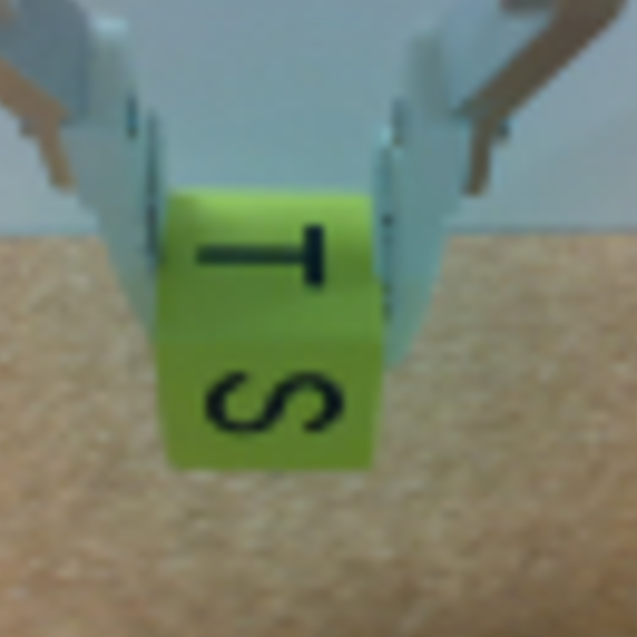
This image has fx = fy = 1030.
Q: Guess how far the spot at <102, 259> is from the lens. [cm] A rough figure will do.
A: 37 cm or so.
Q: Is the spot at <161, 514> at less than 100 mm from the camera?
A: Nope
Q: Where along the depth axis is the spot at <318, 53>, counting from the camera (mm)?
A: Roughly 361 mm from the viewpoint.
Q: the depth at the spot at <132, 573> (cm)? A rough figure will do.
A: About 28 cm.
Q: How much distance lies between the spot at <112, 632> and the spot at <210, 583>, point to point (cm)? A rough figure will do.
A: Around 3 cm.
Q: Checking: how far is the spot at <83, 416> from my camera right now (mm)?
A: The camera is 315 mm from the spot at <83, 416>.
